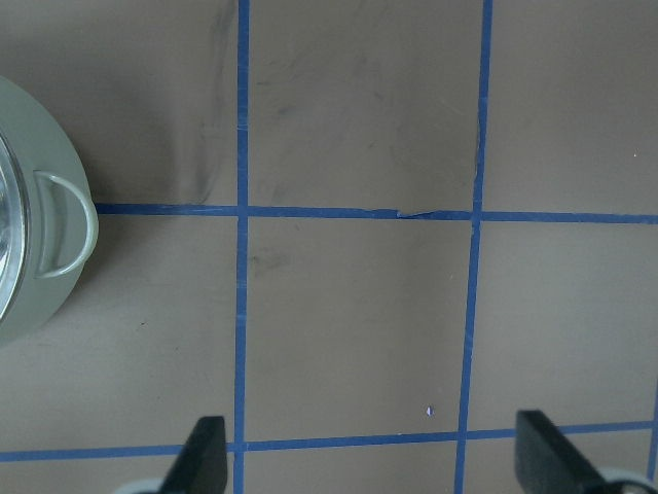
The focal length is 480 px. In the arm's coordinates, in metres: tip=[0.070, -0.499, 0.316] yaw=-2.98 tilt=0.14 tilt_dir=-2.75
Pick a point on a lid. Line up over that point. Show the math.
Lid: pixel (12, 195)
Going straight down, the gripper lands at: (301, 287)
Gap right in the picture ≈ -0.192 m
Gap up in the picture ≈ 0.086 m
Picture right, in the arm's axes = (cos(yaw), sin(yaw)) = (cos(-2.98), sin(-2.98)) = (-0.987, -0.161)
Picture up, in the arm's axes = (-sin(yaw), cos(yaw)) = (0.161, -0.987)
Move = gap right × picture right + gap up × picture up = -0.192 × (-0.987, -0.161) + 0.086 × (0.161, -0.987) = (0.203, -0.054) m
New position = tip + move = (0.070, -0.499) + (0.203, -0.054) = (0.273, -0.553) m
Distance to move = √(0.203² + (-0.054)²) = 0.210 m
Lined up before moving (within 0.02 m)? 0.210 ≥ 0.02, so no
